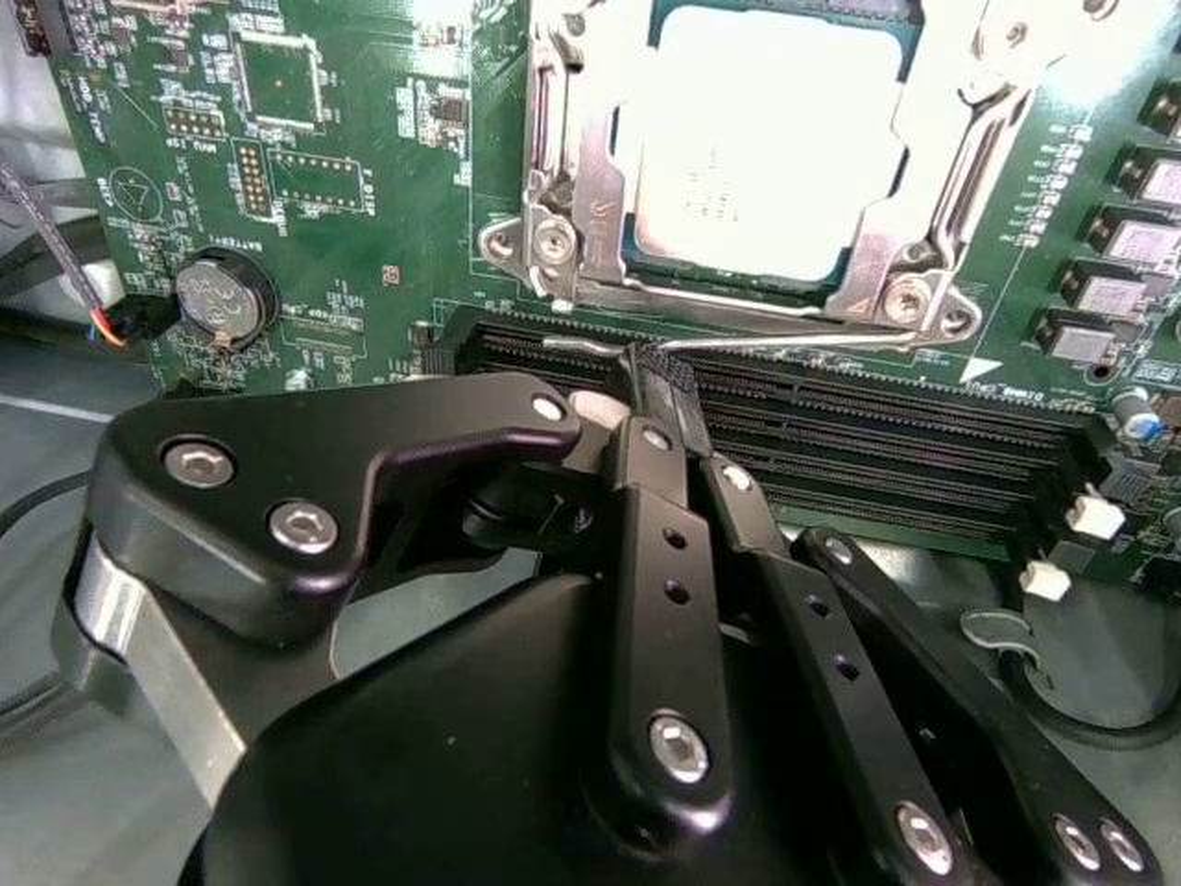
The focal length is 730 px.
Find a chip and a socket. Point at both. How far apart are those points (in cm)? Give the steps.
Chip: at (766, 139), depth ≈ 12.6 cm
Socket: at (556, 222), depth ≈ 14.3 cm
Offset in the image plane ≈ 3.8 cm
Depth offset = 14.3 - 12.6 = 1.7 cm
Total distance = √(offset in the image plane² + depth offset²) = √(3.8² + 1.7²) = 4.2 cm
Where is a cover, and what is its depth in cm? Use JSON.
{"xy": [582, 111], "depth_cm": 12.9}
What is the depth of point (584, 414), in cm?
12.7
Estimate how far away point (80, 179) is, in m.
0.18
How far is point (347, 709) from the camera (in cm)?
6.2
